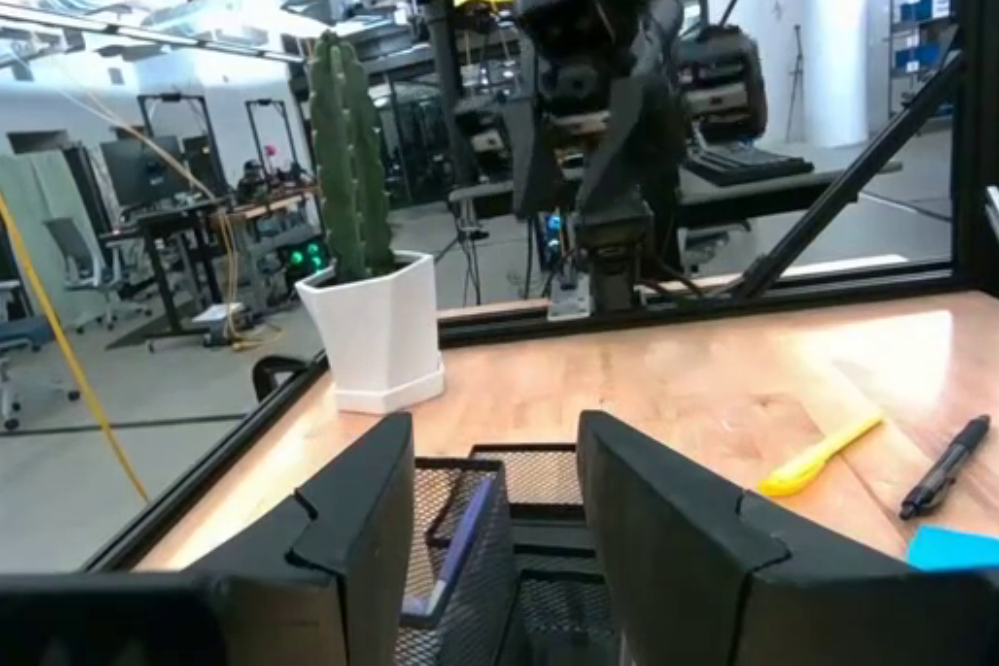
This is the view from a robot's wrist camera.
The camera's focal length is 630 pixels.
Operator: Suppose someone nudged the black pen at (926,498) closer to the gripper. In the camera's view, would it shift right or left?
Robot: left
Operator: To retreat from the yellow pen at (797,472), should a gripper at the image's centre head left or right in the picture?
Robot: left
Operator: Would the black pen at (926,498) sit on the left once the photo is rotated through 180 degrees?
Robot: yes
